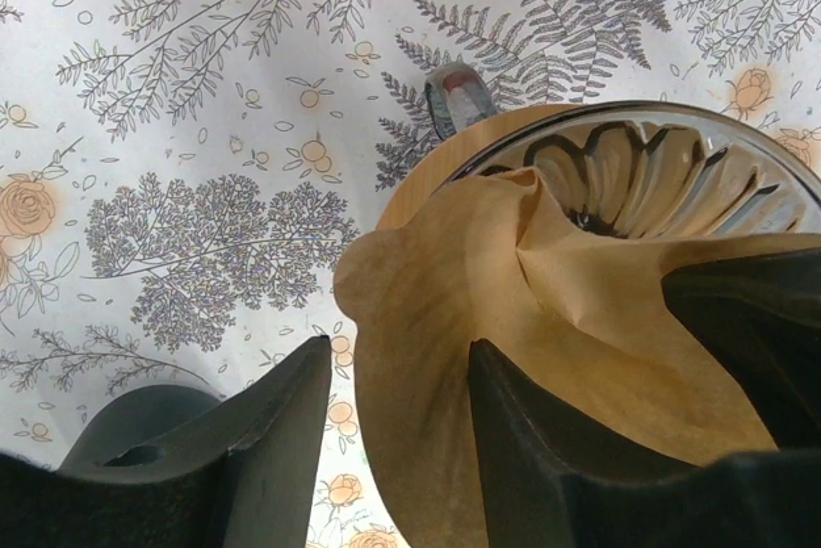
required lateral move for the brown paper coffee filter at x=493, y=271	right
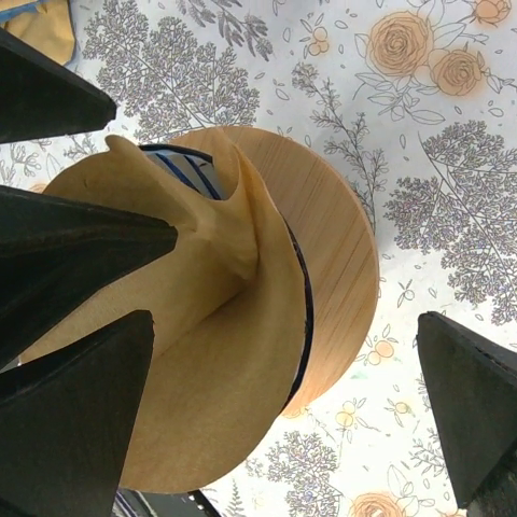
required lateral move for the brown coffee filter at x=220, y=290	left
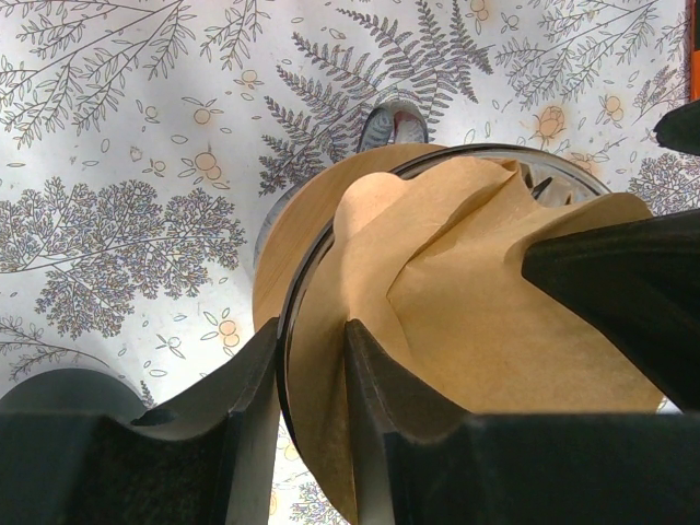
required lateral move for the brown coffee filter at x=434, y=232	right
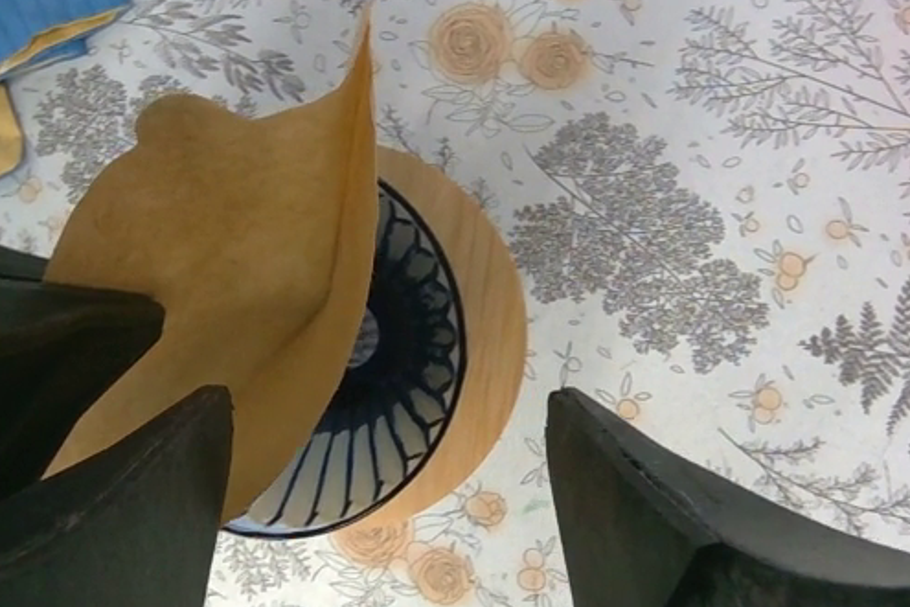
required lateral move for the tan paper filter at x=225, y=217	left
